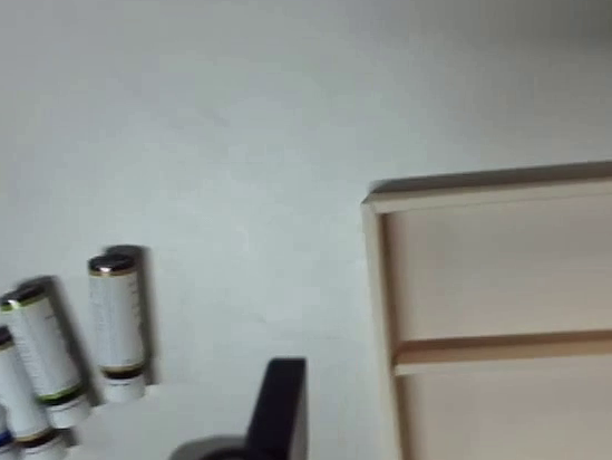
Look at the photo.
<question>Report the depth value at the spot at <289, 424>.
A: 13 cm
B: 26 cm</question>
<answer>A</answer>
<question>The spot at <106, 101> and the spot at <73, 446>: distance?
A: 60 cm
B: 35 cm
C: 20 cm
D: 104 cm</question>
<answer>C</answer>
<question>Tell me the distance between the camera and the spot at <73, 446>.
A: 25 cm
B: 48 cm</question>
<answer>B</answer>
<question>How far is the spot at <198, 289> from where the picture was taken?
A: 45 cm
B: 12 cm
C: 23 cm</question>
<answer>A</answer>
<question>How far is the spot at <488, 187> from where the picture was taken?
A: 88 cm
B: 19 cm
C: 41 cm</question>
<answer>C</answer>
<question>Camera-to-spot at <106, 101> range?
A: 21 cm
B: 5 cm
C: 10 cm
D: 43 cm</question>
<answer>D</answer>
